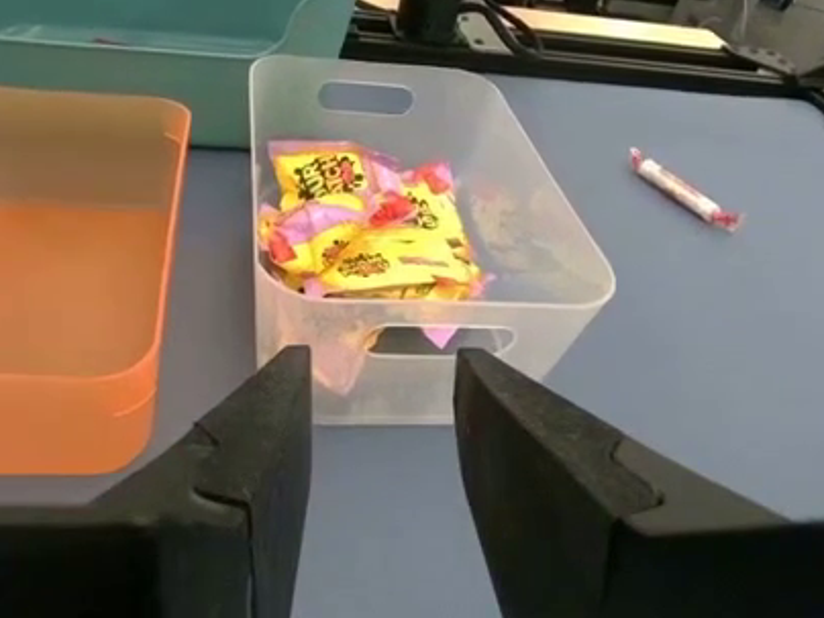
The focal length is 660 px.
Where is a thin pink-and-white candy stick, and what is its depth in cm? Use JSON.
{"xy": [655, 174], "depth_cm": 47.0}
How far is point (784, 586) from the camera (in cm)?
4.0
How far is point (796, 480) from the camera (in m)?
0.290
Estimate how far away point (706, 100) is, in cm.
60.1
